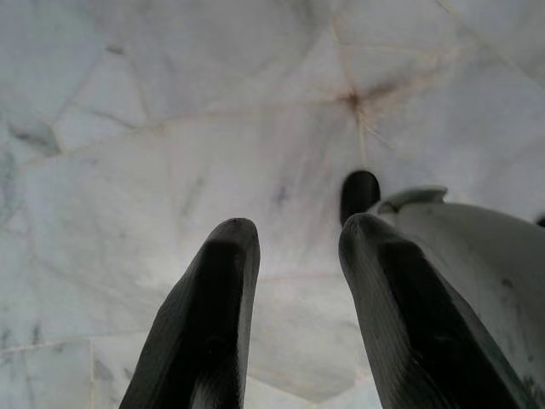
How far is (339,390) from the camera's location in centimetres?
67.1

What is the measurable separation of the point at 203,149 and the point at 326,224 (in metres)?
0.276

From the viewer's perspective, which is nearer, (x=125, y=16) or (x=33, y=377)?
(x=125, y=16)

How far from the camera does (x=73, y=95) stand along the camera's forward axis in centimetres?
69.0

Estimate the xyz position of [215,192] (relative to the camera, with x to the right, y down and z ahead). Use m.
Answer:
(-0.118, -0.027, 0.669)

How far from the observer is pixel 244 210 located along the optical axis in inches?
26.12

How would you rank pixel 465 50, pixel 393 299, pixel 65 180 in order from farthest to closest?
pixel 65 180 → pixel 465 50 → pixel 393 299

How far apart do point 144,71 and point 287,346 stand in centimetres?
60.4

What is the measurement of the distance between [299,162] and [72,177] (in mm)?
465

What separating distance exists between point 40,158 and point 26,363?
1.502 ft

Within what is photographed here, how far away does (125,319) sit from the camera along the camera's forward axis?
2.370 feet

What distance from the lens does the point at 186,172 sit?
0.672 meters

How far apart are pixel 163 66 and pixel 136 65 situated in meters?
0.054

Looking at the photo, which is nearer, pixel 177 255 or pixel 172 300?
pixel 172 300

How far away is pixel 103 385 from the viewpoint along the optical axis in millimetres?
747

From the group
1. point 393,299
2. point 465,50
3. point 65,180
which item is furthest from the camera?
point 65,180

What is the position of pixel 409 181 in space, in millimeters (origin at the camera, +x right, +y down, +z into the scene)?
(243, -46, 627)

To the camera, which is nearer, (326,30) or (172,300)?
(172,300)

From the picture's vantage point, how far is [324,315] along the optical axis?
661 mm

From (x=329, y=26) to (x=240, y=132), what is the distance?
250 mm

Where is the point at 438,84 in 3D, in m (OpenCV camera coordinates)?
(0.291, -0.217, 0.611)

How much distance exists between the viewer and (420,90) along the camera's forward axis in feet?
2.017

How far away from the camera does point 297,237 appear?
655mm
